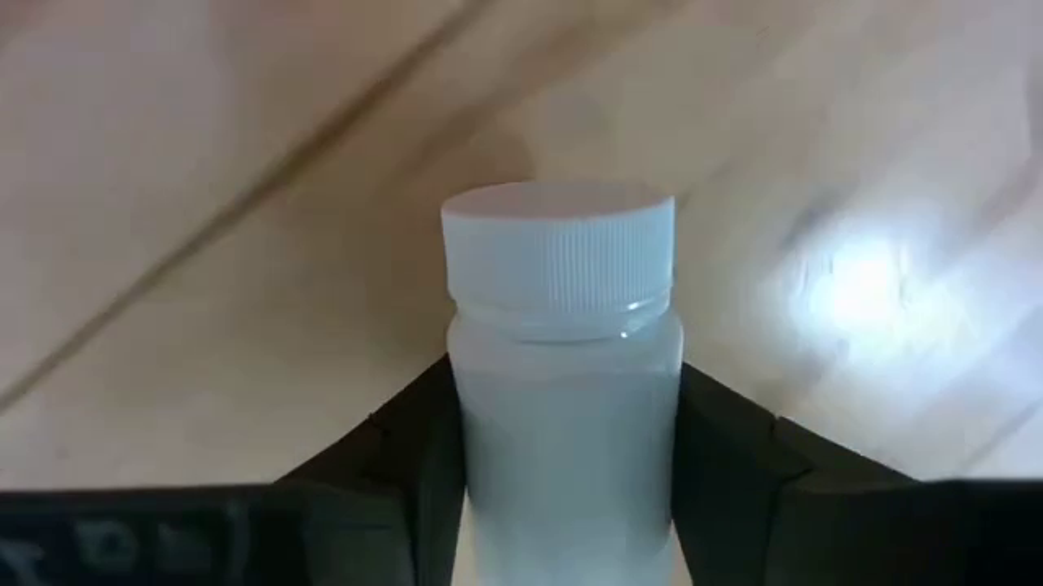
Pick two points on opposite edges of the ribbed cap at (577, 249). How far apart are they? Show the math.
Physical span ~ 3.4 cm
Opposite edges: (445, 249), (673, 249)
Apparent span = 673 - 445 = 228 px
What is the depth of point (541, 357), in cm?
7.4
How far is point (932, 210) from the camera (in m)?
0.14
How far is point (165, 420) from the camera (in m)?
0.09
